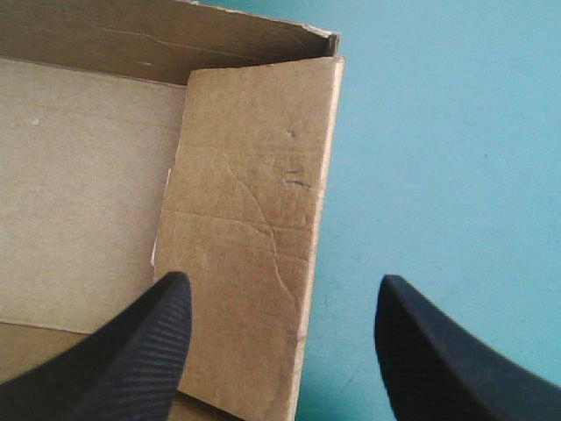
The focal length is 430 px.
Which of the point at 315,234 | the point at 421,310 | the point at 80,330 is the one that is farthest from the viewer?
the point at 80,330

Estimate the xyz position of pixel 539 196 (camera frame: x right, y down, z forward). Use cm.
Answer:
(18.7, 0.5, 31.4)

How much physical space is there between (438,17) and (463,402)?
0.311 m

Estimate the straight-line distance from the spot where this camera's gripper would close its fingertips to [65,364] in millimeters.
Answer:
61

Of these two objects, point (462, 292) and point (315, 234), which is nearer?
point (315, 234)

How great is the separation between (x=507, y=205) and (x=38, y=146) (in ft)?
1.065

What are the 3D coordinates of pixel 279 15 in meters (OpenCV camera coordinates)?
(0.000, -0.127, 0.316)

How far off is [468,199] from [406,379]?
0.790ft

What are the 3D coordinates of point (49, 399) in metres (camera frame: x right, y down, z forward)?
(-0.033, 0.030, 0.062)

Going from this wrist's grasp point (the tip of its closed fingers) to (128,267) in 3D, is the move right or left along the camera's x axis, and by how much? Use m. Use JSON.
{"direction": "left", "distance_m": 0.099}

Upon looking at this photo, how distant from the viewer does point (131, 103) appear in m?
0.293

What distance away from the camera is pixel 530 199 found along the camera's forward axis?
0.313 m

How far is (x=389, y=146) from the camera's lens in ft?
1.022

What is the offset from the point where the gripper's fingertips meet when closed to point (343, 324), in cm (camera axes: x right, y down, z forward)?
(4.2, 6.1, 17.7)

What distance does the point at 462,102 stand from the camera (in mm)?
317

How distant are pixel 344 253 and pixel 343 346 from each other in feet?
0.206

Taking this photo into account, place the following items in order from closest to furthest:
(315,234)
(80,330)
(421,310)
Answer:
(421,310) < (315,234) < (80,330)

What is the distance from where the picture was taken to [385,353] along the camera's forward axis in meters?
0.113

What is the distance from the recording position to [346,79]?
12.37 inches

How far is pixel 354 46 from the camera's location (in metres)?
0.316

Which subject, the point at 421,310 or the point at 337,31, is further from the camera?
the point at 337,31

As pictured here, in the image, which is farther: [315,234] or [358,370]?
[358,370]

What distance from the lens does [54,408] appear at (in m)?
0.060

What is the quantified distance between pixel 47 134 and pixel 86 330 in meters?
0.129

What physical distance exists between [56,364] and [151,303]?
2.5cm

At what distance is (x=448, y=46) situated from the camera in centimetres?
32.0

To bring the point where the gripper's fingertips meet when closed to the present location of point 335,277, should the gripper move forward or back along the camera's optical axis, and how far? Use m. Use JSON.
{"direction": "forward", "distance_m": 0.180}
